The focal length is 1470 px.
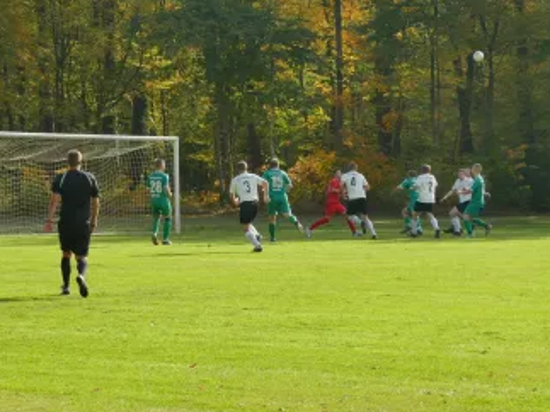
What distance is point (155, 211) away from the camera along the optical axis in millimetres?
34183

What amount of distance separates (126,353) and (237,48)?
153 ft

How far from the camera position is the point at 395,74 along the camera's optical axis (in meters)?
62.2

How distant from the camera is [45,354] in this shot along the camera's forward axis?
505 inches

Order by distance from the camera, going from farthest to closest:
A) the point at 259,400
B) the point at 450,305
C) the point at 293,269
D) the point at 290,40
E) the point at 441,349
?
the point at 290,40 → the point at 293,269 → the point at 450,305 → the point at 441,349 → the point at 259,400

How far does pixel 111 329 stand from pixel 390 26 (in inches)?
1839

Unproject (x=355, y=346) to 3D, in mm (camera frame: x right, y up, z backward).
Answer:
(721, -1265, -13236)

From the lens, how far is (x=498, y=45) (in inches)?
2411

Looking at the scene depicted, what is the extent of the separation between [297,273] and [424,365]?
36.2 ft

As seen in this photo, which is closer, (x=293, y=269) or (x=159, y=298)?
(x=159, y=298)

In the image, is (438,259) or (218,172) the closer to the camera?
(438,259)

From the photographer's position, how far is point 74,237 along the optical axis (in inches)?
755

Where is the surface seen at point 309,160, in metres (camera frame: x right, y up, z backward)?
(1.37, 1.82, -59.13)

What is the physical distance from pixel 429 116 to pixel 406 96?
326 centimetres

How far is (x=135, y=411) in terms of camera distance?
32.3 ft

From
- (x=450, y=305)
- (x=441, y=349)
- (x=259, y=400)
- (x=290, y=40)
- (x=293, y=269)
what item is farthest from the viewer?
(x=290, y=40)

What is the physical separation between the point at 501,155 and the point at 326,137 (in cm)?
782

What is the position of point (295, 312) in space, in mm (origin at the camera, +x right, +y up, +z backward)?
(227, -1181, -16323)

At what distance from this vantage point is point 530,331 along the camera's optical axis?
561 inches

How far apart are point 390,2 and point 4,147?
20261 millimetres

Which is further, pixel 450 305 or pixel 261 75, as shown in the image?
pixel 261 75

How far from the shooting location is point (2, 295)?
19.2 m

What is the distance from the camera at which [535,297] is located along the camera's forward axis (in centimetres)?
1805
